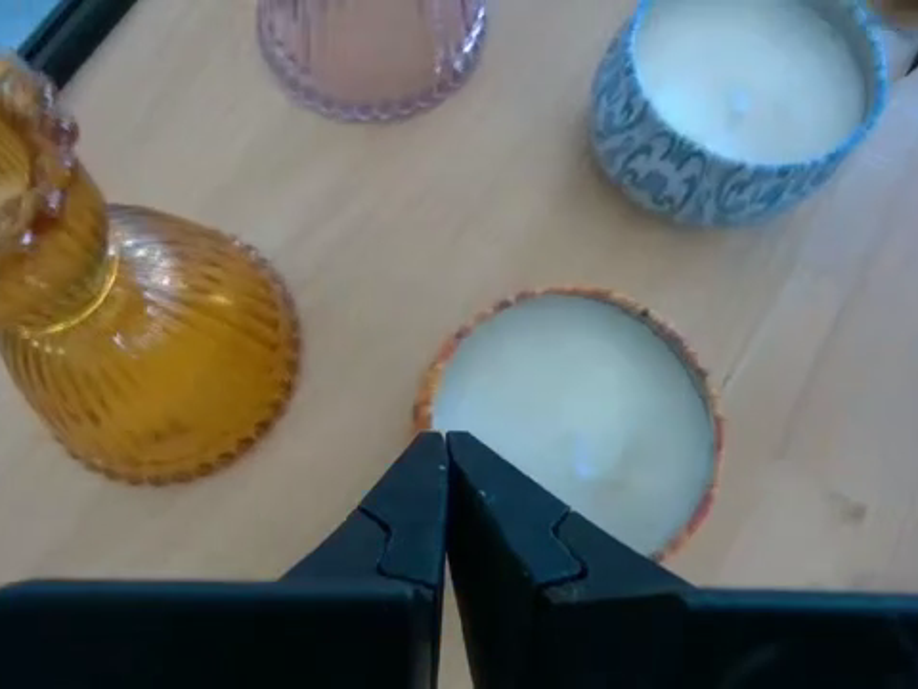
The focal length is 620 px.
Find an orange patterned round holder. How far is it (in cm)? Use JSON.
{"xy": [578, 414], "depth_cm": 12.5}
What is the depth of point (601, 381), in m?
0.126
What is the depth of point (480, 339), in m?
0.129
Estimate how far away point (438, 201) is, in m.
0.172
